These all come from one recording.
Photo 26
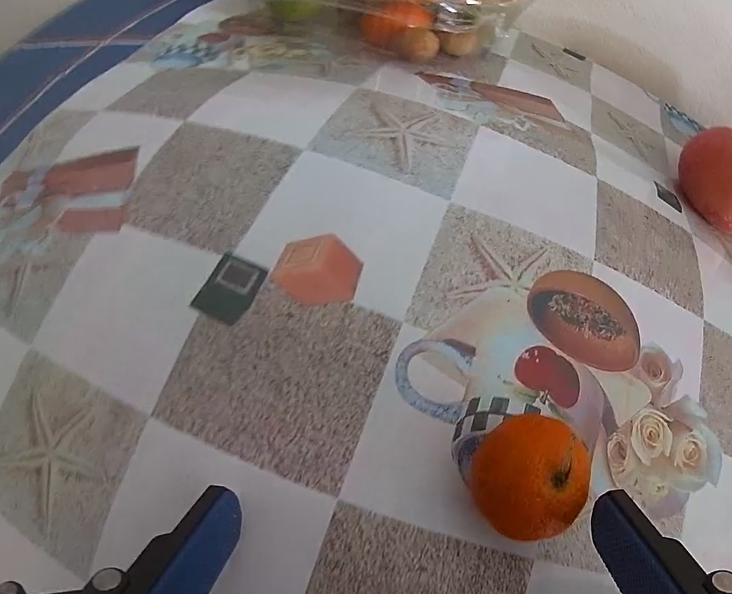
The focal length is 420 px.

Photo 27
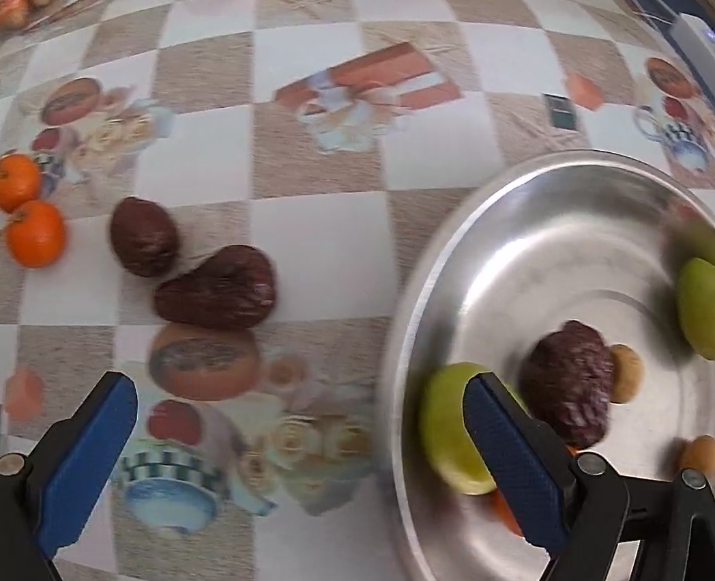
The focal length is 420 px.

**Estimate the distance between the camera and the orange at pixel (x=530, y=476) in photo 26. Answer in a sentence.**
The picture puts the orange at pixel (x=530, y=476) in photo 26 at a depth of 9.5 centimeters.

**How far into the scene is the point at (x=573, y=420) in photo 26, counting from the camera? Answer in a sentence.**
The point at (x=573, y=420) in photo 26 is at a depth of 13.1 centimeters.

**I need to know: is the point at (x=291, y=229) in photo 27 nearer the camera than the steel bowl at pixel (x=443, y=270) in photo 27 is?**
No.

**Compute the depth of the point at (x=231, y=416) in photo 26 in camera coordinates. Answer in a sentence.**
The point at (x=231, y=416) in photo 26 is at a depth of 12.3 centimeters.

